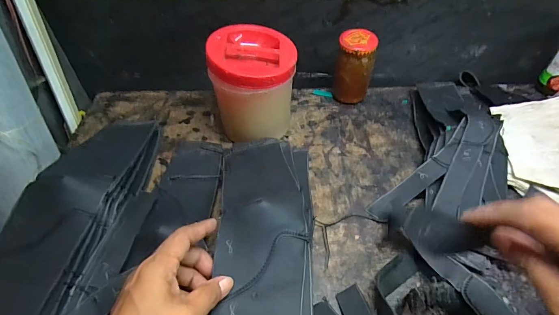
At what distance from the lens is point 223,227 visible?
310mm

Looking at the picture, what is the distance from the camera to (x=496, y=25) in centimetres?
56.1

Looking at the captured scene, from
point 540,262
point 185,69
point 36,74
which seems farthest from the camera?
point 185,69

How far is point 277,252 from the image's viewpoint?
0.993 ft

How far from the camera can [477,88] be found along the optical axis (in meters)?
0.587

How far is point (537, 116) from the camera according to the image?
0.507m

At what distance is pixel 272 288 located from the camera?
0.291 m

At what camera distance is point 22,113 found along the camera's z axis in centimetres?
42.8

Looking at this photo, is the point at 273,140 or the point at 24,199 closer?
the point at 24,199

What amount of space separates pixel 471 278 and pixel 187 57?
551 mm

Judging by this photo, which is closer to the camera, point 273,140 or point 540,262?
point 540,262

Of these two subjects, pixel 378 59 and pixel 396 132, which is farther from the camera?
pixel 378 59

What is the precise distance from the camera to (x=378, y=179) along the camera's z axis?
0.466m

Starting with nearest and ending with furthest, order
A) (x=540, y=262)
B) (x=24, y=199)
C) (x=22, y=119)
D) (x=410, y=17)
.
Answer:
(x=540, y=262) < (x=24, y=199) < (x=22, y=119) < (x=410, y=17)

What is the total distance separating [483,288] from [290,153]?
274mm

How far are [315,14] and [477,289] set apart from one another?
453mm

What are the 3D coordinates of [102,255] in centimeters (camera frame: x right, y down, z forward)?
(-18.9, 10.5, 34.7)

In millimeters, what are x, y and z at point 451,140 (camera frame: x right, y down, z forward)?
(228, -23, 430)

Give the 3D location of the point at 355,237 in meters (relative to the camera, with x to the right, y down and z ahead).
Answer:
(0.095, 0.100, 0.406)

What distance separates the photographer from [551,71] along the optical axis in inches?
22.23

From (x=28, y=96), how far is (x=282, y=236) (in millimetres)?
403

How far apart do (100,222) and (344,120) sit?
0.387 metres

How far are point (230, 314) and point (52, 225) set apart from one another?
217 millimetres
